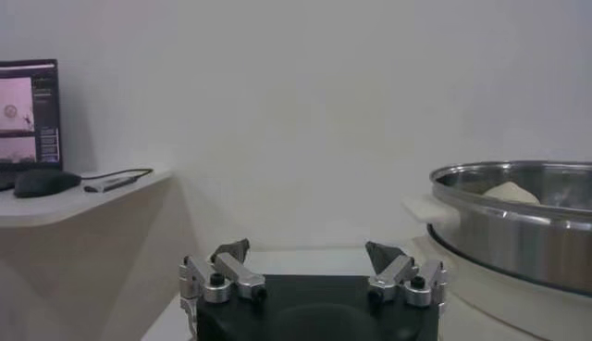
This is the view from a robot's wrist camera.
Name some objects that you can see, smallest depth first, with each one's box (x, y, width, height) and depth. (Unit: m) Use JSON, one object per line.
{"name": "metal steamer pot", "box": [405, 161, 187, 136], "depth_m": 0.263}
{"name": "black computer mouse", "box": [14, 170, 67, 28], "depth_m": 0.490}

